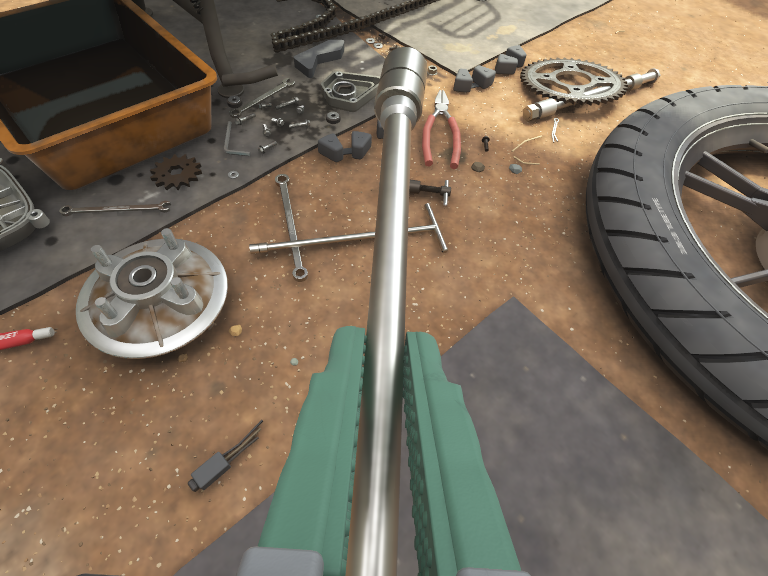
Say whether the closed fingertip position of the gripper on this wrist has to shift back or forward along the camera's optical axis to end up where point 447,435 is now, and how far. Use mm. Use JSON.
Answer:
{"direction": "back", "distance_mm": 63}

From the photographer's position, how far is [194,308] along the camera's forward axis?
0.429 m

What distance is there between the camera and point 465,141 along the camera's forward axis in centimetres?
66.6

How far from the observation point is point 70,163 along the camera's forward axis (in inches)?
20.31

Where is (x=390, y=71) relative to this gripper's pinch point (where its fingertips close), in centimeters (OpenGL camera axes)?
(0.4, 14.3, -7.5)

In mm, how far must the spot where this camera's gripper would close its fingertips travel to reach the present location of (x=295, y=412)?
284

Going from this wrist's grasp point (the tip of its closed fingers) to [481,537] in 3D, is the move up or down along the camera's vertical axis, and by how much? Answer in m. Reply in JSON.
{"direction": "down", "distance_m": 0.020}

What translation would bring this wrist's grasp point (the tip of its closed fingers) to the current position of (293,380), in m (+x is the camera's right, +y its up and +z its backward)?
(-0.090, -0.069, -0.272)

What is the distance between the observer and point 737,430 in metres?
0.440

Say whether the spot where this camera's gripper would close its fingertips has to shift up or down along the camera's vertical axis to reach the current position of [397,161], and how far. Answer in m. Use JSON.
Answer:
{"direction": "up", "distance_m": 0.083}

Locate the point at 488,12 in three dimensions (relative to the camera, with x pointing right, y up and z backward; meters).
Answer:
(0.213, 0.562, -0.896)

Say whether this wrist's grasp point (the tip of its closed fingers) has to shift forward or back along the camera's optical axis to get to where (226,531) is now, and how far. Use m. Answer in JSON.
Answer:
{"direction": "forward", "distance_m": 0.191}

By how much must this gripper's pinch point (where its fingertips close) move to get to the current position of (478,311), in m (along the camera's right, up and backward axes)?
(0.107, -0.003, -0.332)

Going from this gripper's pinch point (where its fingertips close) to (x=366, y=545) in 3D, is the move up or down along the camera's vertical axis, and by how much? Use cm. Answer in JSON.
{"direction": "down", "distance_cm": 4.7}

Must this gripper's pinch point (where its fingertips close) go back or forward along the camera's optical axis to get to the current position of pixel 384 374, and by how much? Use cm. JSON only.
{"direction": "back", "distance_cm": 1.9}

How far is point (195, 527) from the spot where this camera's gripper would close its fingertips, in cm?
30.4

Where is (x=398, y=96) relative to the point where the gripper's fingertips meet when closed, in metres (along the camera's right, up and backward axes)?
(0.008, 0.125, -0.066)

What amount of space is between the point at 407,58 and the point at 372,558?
24.0 cm
